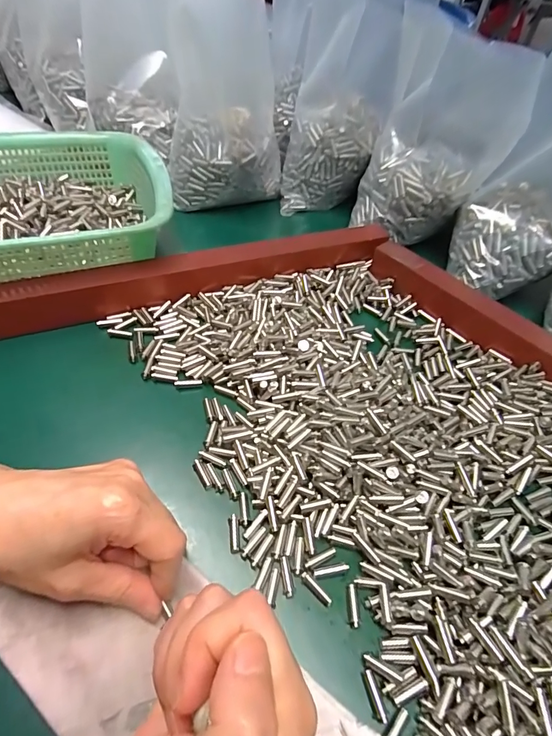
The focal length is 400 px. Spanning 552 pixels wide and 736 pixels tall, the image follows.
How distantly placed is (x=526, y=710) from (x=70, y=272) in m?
0.411

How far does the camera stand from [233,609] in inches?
5.62

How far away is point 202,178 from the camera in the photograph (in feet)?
1.504

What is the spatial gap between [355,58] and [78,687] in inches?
21.58

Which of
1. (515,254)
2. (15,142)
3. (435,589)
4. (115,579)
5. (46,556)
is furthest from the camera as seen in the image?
(15,142)

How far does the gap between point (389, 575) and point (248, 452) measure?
11.6 cm

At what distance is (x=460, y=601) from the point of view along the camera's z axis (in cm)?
22.3

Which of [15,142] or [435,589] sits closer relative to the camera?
[435,589]

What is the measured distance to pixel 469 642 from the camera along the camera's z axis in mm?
212

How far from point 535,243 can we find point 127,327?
1.240ft

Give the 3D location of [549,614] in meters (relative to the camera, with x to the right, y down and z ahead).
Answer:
(0.149, 0.134, 0.220)

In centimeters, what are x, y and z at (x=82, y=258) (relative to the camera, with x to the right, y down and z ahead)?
(-16.4, -9.3, 33.7)

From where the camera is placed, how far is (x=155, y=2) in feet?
1.449

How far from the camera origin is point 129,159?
0.449 m

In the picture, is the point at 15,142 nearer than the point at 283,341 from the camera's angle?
No

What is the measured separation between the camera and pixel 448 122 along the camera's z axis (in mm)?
403

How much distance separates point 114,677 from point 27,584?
6.4cm

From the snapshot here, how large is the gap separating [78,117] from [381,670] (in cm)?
68.3

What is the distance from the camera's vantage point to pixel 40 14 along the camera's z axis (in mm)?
545

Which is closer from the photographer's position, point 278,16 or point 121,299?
point 121,299

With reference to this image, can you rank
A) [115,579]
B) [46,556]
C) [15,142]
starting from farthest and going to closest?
1. [15,142]
2. [115,579]
3. [46,556]

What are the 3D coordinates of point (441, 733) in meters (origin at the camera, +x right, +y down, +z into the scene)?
(0.078, 0.172, 0.192)

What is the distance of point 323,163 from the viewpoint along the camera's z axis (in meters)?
0.465
